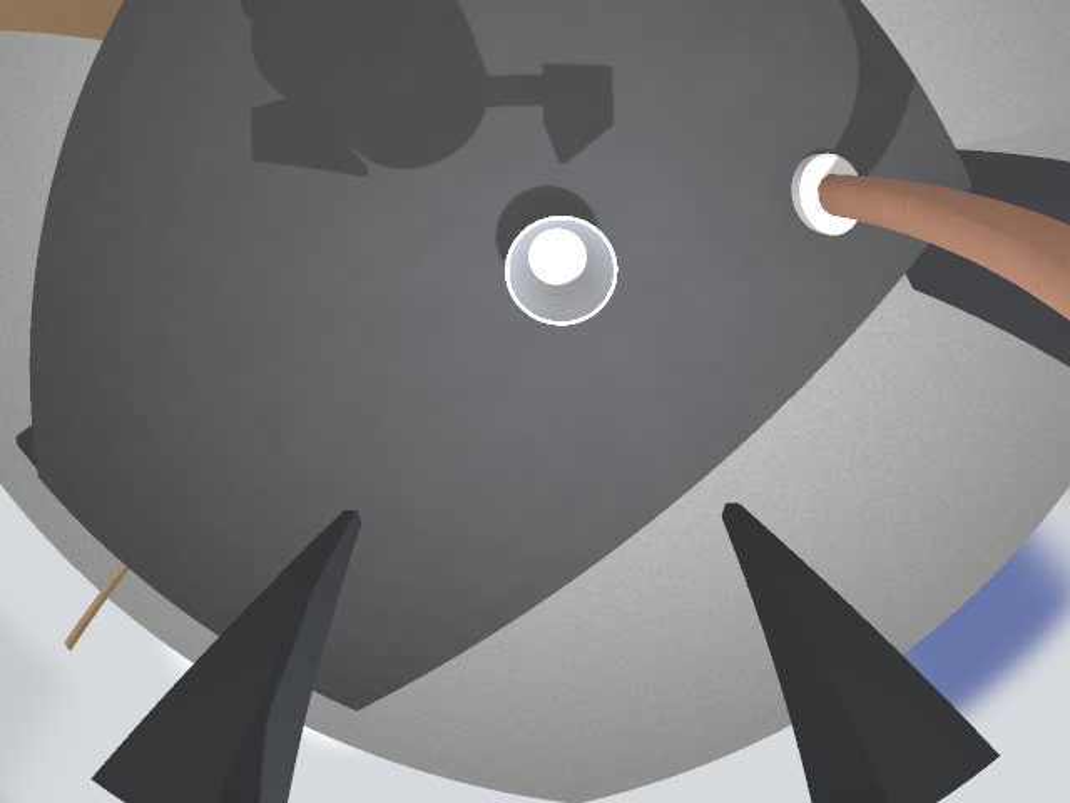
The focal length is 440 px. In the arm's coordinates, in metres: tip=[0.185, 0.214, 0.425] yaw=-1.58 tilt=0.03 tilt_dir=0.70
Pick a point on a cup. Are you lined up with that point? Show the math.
Cup: at (560, 270)
Going straight down, the gripper lands at: (541, 273)
Offset right in the picture ≈ 0.020 m
Offset up in the picture ≈ 0.003 m
Picture right, in the arm's axes = (cos(yaw), sin(yaw)) = (cos(-1.58), sin(-1.58)) = (-0.009, -1.000)
Picture up, in the arm's axes = (-sin(yaw), cos(yaw)) = (1.000, -0.009)
Move = offset right × picture right + offset up × picture up = 0.020 × (-0.009, -1.000) + 0.003 × (1.000, -0.009) = (0.003, -0.020) m
Target = tip + move = (0.185, 0.214) + (0.003, -0.020) = (0.188, 0.194) m
Length of the move = √(0.003² + (-0.020)²) = 0.02022 m
Lined up (within 0.02 m)? 0.02022 ≥ 0.02, so no
